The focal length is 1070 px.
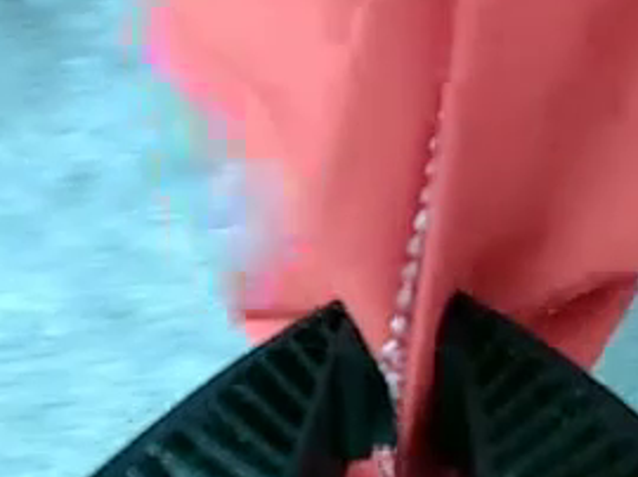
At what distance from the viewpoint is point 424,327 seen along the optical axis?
5.10 inches

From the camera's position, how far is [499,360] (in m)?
0.120

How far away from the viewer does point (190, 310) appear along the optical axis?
25.1cm

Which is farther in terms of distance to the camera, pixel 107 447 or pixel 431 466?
pixel 107 447

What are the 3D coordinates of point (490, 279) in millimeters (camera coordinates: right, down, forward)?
(23, 6, 147)

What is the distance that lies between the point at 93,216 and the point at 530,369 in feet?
0.485

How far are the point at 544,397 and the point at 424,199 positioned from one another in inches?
1.37

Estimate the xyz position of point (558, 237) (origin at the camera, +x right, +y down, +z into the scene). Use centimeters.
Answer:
(3.4, 0.0, 15.1)

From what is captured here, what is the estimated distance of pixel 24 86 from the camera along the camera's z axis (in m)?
0.232

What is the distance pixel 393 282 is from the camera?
0.440 feet

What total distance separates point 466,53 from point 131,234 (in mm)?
127

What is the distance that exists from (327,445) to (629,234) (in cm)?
6.2

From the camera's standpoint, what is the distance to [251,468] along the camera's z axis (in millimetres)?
103

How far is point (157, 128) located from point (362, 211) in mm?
106

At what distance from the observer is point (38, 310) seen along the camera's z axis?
0.255 meters

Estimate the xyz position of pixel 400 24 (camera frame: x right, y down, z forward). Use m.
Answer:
(0.010, -0.027, 0.136)

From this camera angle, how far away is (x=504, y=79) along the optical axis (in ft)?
0.451

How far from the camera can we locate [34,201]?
24.4 cm
